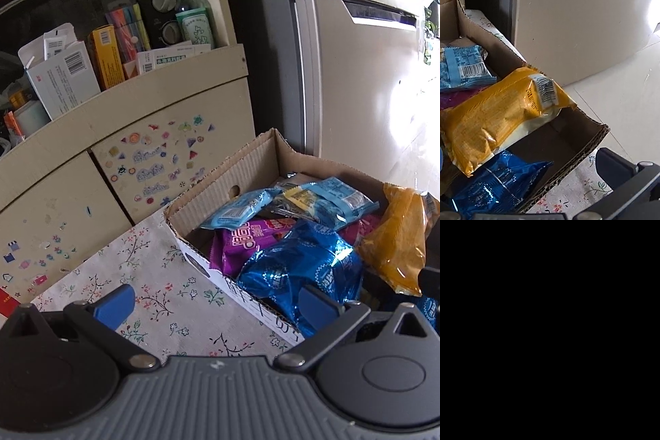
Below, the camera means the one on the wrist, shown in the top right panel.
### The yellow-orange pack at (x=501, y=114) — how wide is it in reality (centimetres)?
about 5.4 centimetres

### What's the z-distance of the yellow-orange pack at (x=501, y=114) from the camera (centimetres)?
about 19.6 centimetres

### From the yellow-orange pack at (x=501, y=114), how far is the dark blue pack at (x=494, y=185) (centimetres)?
about 5.8 centimetres

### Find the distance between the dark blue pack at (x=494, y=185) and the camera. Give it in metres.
about 0.174 metres

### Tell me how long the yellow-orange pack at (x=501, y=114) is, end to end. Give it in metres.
about 0.114 metres

